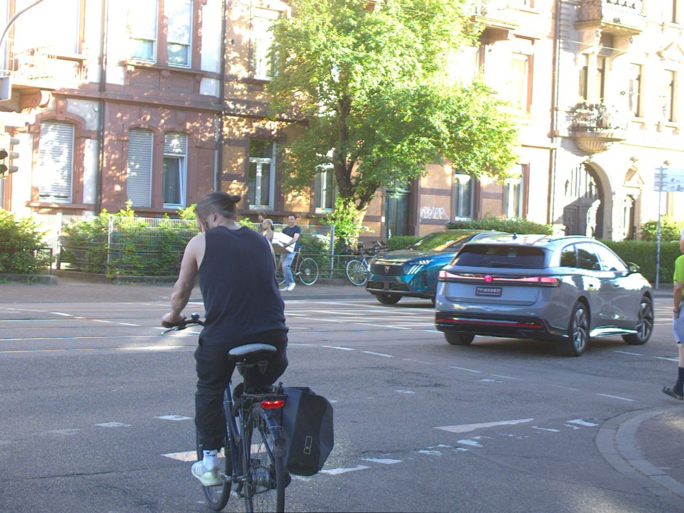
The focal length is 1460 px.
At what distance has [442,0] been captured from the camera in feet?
127

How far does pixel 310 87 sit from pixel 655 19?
1971cm

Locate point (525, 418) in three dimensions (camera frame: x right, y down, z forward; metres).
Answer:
(1.64, 1.44, 13.12)

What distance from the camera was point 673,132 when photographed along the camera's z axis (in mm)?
54949

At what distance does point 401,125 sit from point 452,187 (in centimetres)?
970

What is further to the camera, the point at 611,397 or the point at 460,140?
the point at 460,140

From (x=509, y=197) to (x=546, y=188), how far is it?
6.27 feet

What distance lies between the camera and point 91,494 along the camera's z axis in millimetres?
8302

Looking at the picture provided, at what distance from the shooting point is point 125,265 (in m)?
33.2

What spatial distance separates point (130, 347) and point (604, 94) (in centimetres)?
3716

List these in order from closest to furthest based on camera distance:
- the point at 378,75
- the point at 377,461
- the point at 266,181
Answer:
the point at 377,461 < the point at 378,75 < the point at 266,181

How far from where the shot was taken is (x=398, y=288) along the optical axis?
3024cm

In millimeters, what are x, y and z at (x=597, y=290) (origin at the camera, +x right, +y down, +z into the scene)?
(3352, 442, 19288)

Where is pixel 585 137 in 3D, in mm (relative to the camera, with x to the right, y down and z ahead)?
(8470, -4130, 51087)

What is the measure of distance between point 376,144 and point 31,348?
2208cm

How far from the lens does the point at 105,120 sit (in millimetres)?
37359

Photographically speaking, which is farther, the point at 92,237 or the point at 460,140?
the point at 460,140

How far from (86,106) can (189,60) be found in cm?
359

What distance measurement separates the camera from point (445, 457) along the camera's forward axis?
34.9 feet

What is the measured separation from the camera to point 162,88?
1506 inches

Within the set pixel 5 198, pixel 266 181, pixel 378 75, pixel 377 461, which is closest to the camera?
pixel 377 461

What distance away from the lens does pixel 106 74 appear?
3729 centimetres

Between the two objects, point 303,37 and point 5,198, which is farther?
point 303,37
